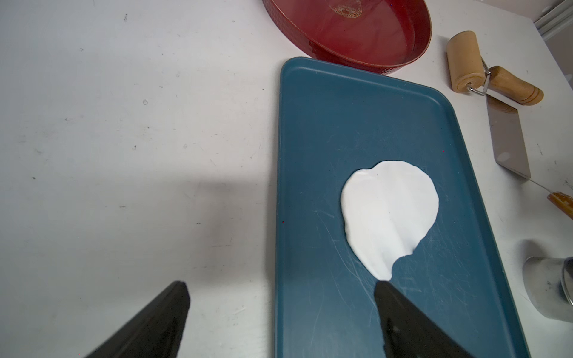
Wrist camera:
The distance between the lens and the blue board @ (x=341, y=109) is 0.258 metres.
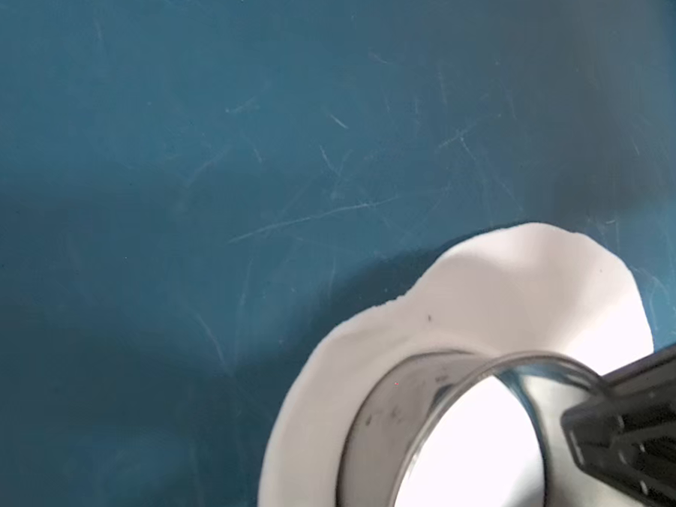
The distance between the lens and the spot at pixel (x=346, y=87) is 0.132 metres.
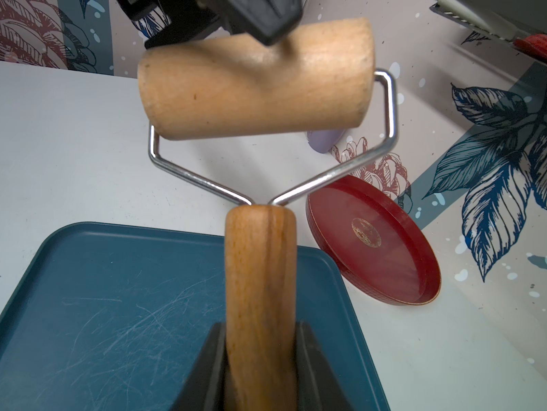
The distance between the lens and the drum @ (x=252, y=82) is 0.087 metres.
